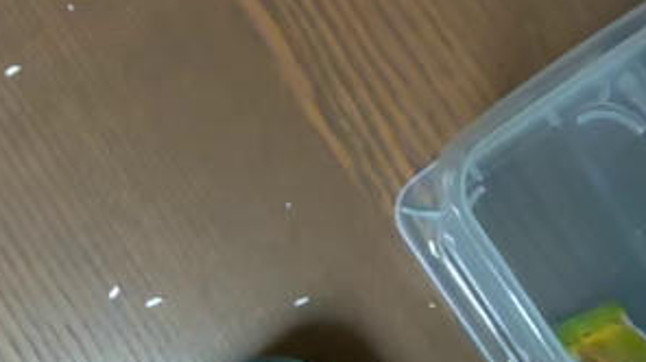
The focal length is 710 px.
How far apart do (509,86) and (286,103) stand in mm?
107

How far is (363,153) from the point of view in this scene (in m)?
0.336

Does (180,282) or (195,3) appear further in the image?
(195,3)

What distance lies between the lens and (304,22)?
34.6cm

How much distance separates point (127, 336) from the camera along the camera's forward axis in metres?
0.319

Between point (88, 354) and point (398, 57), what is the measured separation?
0.651 feet

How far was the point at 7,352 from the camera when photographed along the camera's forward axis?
1.042ft

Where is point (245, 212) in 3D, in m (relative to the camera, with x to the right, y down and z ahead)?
(-0.035, 0.015, 0.330)

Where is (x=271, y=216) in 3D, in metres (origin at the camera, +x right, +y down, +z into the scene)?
(-0.023, 0.017, 0.330)

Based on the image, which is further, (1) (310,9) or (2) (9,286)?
(1) (310,9)

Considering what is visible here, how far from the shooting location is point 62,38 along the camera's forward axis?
34.3 cm

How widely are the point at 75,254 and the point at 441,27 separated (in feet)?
0.662

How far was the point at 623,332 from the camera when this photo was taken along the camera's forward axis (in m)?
0.303

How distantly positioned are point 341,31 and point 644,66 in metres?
0.144

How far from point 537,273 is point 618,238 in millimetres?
43

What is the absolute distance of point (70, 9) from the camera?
0.345m

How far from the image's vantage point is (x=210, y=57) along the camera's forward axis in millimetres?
343

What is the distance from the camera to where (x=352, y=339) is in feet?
1.050

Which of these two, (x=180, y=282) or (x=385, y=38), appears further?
(x=385, y=38)

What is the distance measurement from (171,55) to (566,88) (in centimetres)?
18.0

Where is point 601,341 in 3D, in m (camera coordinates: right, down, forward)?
(0.123, 0.071, 0.303)
